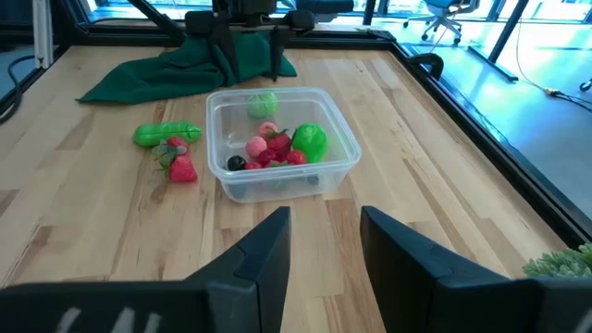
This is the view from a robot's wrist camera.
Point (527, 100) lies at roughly 245.8 cm from the camera.
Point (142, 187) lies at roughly 36.0 cm from the camera.
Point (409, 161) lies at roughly 43.6 cm from the camera.
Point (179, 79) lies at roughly 53.3 cm from the camera.
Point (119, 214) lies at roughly 32.9 cm from the camera.
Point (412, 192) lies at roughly 39.0 cm from the camera.
